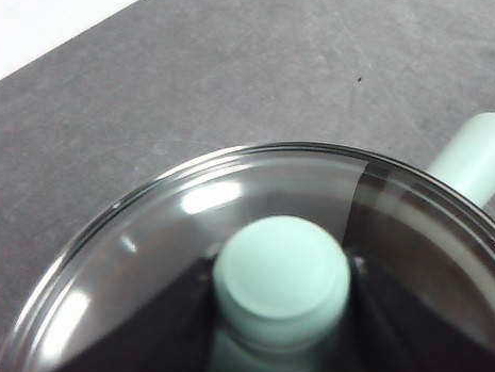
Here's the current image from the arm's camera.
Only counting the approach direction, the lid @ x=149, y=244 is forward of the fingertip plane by 40 millimetres.
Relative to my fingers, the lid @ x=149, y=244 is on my left.
